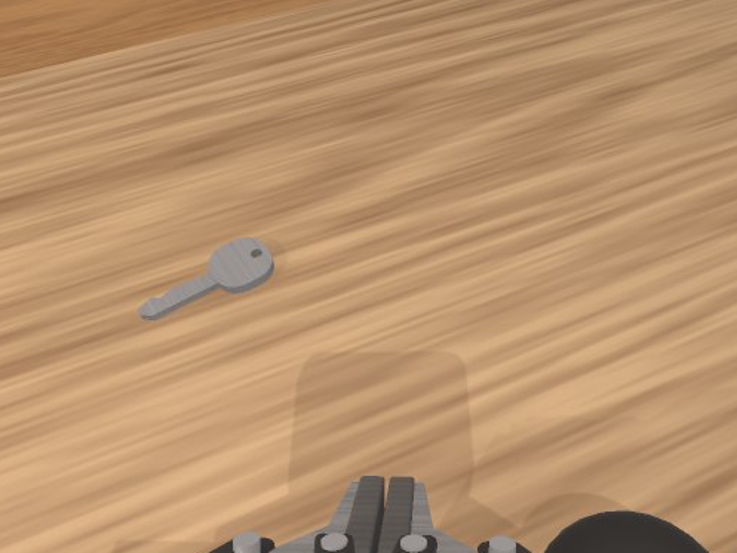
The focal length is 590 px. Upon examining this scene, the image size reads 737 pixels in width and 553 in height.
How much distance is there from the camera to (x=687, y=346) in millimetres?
179

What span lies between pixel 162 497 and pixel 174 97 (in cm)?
18.4

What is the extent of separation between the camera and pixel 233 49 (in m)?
0.301

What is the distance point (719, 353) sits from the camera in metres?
0.176

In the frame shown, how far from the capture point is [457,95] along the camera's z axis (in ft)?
0.871

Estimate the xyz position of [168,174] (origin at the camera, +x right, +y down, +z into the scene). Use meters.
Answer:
(-0.080, -0.041, 0.248)

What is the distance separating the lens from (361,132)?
255 millimetres

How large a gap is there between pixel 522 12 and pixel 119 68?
202mm

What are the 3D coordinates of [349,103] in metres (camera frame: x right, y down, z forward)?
(-0.008, -0.077, 0.268)

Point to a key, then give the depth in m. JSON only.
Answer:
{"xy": [223, 273], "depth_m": 0.209}

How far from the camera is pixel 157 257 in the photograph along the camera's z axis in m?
0.221

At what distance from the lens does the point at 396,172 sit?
0.781 ft

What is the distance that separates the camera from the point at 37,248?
0.751 ft
